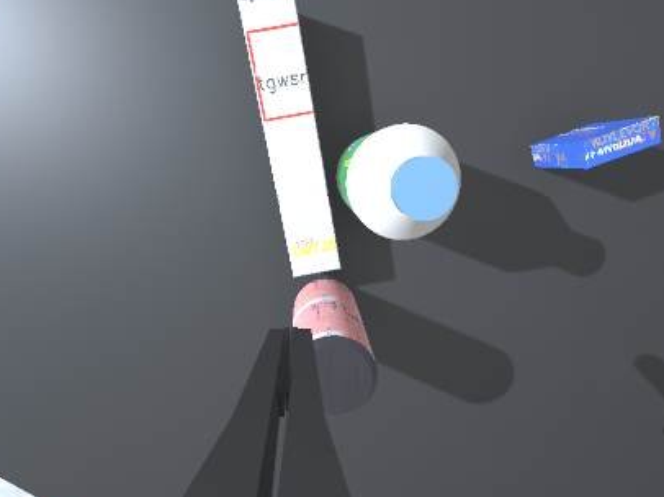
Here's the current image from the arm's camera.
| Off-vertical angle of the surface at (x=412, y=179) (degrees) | 90 |
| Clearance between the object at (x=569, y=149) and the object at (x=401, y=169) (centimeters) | 9 |
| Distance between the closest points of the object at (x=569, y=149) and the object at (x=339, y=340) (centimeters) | 18 |
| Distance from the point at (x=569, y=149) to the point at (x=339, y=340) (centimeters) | 21 |
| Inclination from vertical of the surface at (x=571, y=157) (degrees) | 0 |
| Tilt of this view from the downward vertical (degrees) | 12 |
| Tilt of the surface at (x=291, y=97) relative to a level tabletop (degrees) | 0 |
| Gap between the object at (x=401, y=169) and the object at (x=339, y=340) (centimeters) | 6 |
